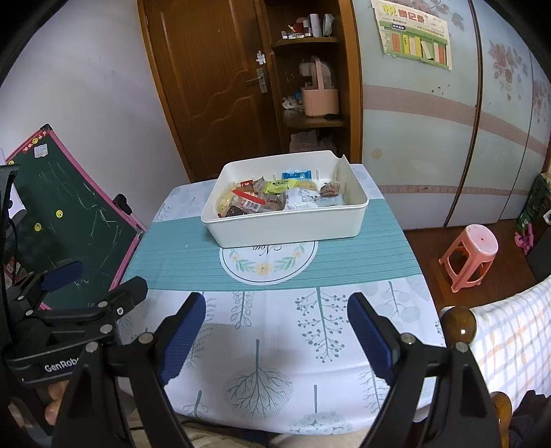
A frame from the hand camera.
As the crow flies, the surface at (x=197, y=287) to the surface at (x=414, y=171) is 44.7 inches.
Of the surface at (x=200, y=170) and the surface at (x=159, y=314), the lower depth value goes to the surface at (x=159, y=314).
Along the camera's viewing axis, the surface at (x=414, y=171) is 36.0 inches out.
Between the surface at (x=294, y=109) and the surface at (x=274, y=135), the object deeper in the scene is the surface at (x=274, y=135).
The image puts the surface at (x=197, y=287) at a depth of 14.8 inches.
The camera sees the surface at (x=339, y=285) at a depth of 13.1 inches.
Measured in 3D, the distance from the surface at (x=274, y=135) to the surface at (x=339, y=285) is 55.3 inches.
